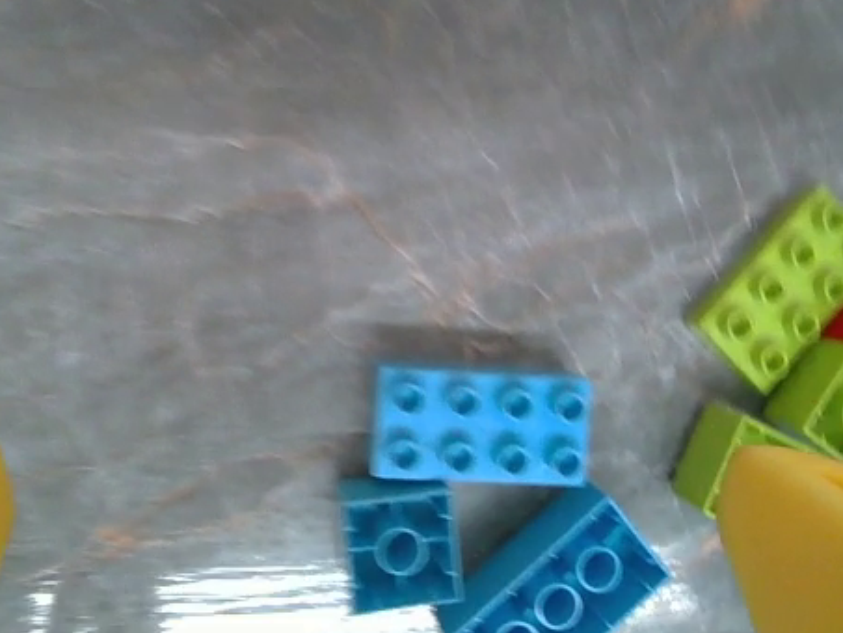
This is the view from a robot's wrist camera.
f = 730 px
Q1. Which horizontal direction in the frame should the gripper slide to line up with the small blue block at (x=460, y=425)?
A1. right

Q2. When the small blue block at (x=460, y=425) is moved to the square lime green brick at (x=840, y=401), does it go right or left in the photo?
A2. right

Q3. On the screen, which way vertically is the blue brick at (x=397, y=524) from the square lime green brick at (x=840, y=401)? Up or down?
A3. down

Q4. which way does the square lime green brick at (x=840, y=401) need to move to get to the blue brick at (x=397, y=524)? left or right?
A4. left

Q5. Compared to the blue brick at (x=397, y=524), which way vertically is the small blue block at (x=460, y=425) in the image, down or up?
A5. up

